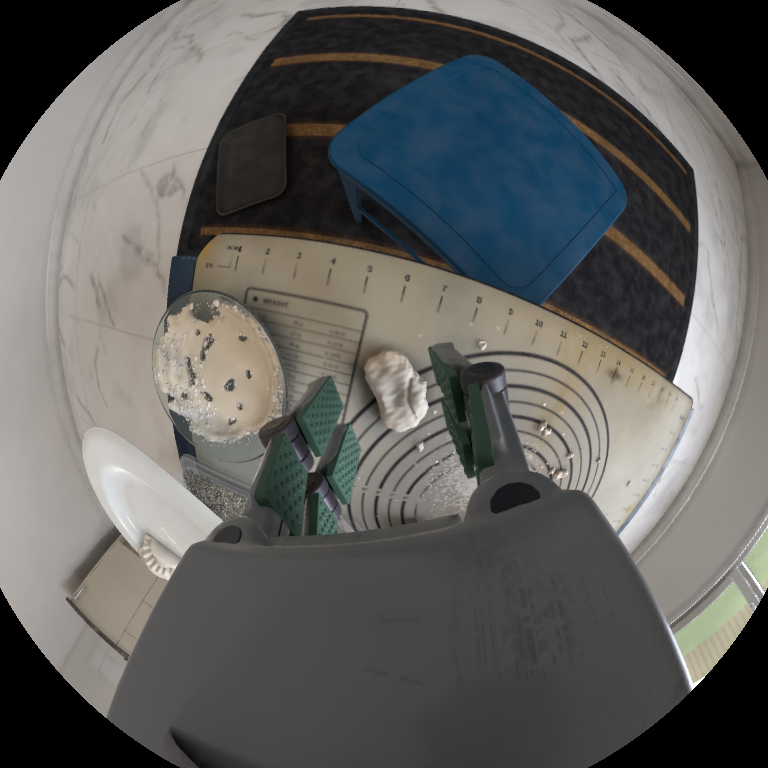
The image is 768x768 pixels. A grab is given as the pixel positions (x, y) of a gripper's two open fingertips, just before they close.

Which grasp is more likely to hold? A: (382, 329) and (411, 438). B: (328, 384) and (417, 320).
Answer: A

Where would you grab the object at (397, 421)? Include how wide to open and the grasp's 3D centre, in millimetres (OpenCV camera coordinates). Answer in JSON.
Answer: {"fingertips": [[361, 399], [439, 374]], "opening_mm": 58, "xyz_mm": [11, 2, 182]}

